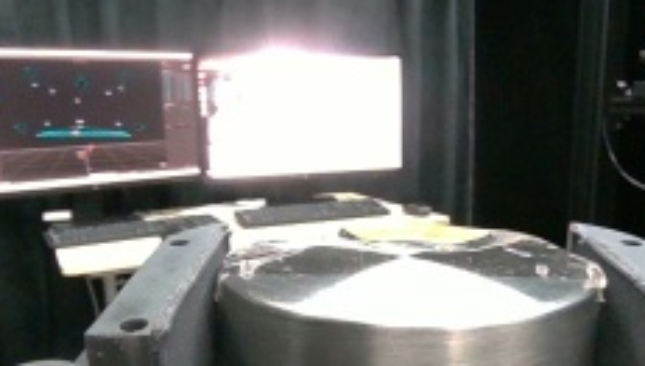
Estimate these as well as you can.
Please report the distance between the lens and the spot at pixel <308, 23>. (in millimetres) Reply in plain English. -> The range from the camera to the spot at pixel <308, 23> is 1976 millimetres.
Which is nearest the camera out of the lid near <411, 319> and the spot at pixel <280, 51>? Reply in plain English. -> Of the lid near <411, 319> and the spot at pixel <280, 51>, the lower depth value goes to the lid near <411, 319>.
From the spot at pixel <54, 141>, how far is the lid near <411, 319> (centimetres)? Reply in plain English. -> Going straight from the spot at pixel <54, 141> to the lid near <411, 319> covers 157.5 centimetres.
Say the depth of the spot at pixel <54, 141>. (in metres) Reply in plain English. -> Along the camera's viewing axis, the spot at pixel <54, 141> is 1.498 metres out.
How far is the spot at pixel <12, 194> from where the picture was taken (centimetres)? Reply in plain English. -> Seen from the camera, the spot at pixel <12, 194> lies at a depth of 147.0 centimetres.
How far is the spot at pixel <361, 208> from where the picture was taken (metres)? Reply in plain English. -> The distance from the camera to the spot at pixel <361, 208> is 1.707 metres.
